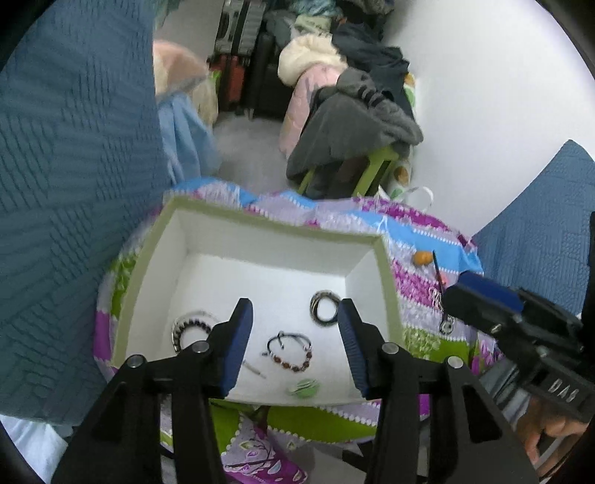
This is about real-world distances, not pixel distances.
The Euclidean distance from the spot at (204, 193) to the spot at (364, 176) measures 620mm.
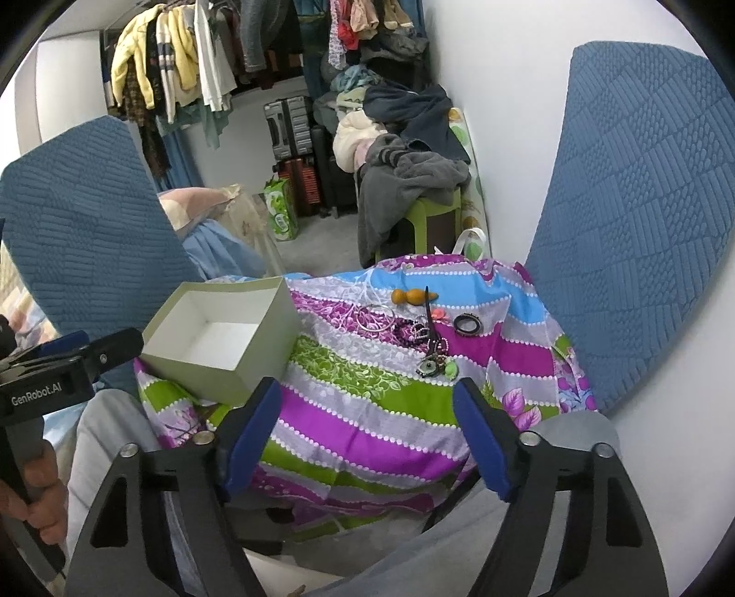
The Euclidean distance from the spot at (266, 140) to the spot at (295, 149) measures 699mm.
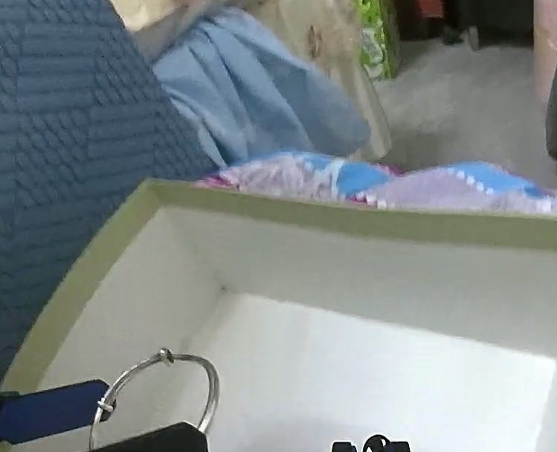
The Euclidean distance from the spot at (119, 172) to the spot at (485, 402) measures 285mm.
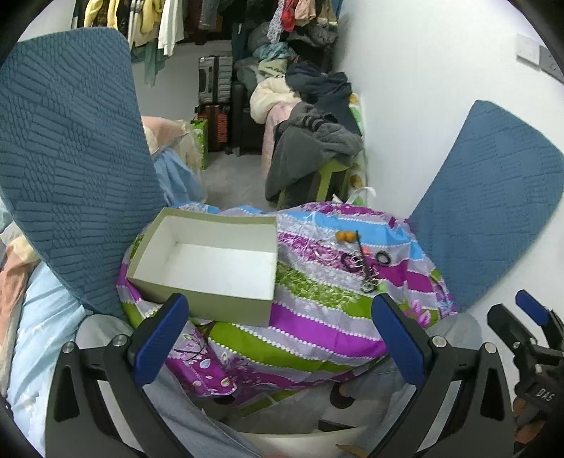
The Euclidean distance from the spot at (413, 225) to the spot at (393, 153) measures 367mm.
